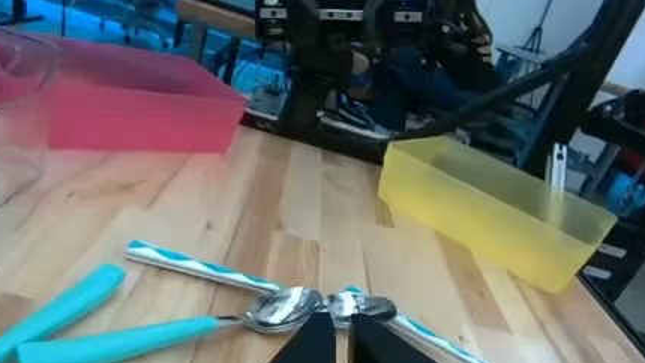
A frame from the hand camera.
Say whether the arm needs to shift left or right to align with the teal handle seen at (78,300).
left
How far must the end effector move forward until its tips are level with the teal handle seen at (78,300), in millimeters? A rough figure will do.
159
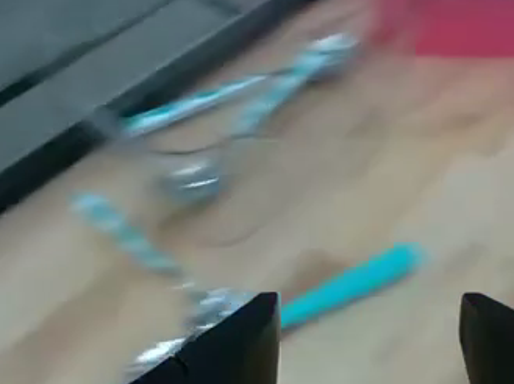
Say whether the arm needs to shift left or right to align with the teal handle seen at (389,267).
right
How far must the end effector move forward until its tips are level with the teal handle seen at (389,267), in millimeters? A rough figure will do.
205
